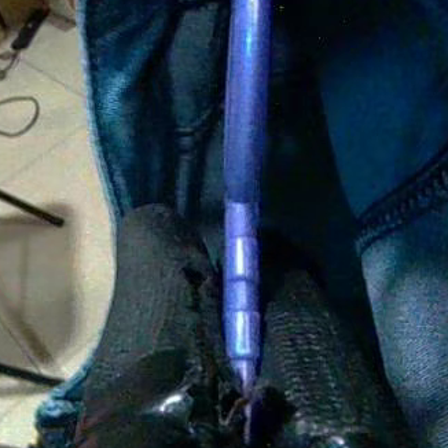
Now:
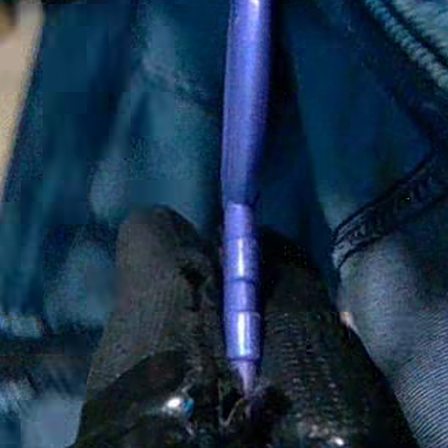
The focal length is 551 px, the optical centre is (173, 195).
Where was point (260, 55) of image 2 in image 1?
on the gripper
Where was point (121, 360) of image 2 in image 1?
on the gripper
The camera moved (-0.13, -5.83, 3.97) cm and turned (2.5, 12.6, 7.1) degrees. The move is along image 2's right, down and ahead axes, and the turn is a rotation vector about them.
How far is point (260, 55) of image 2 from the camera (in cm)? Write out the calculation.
Same point in image 1: it moves with the camera, so can't triangulate
Depth ≈ 8.5 cm
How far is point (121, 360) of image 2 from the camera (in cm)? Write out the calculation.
Same point in image 1: it moves with the camera, so can't triangulate
Depth ≈ 6.1 cm
